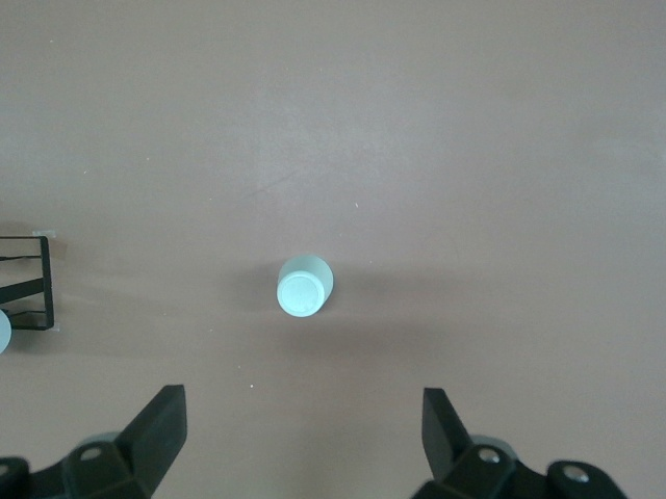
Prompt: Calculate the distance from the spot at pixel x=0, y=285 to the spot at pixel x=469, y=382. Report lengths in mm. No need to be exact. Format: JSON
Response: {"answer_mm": 677}

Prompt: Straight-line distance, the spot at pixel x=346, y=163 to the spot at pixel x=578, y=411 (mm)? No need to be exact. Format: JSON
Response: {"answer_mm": 490}

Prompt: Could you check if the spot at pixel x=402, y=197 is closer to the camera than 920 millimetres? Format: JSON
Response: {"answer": true}

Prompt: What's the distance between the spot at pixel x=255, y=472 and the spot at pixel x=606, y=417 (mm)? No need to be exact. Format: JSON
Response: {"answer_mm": 523}

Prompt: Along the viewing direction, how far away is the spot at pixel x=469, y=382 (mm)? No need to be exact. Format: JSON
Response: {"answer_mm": 577}

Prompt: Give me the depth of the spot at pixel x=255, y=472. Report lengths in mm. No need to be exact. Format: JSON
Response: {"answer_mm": 597}

